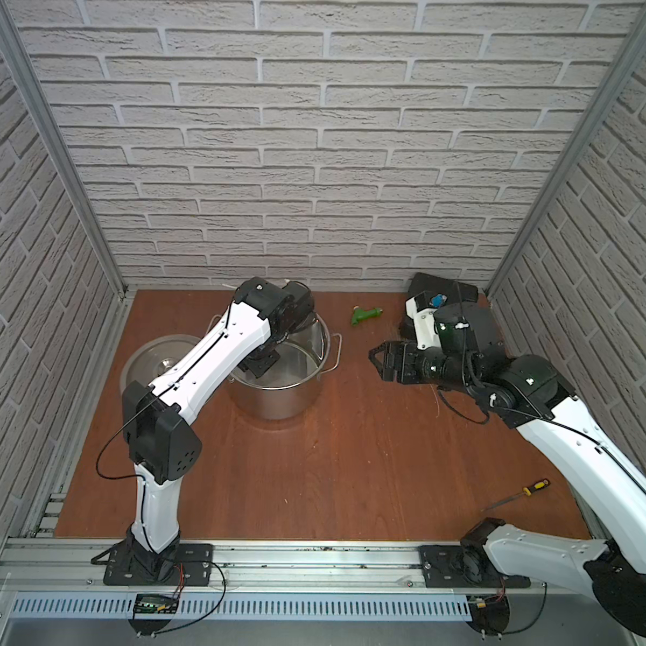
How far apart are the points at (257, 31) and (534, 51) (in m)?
0.547
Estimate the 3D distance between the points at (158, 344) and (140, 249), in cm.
29.8
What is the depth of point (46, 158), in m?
0.892
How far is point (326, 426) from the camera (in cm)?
95.1
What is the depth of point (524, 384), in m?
0.452
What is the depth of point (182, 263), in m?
1.187
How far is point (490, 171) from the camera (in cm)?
96.7
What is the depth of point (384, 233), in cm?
111.3
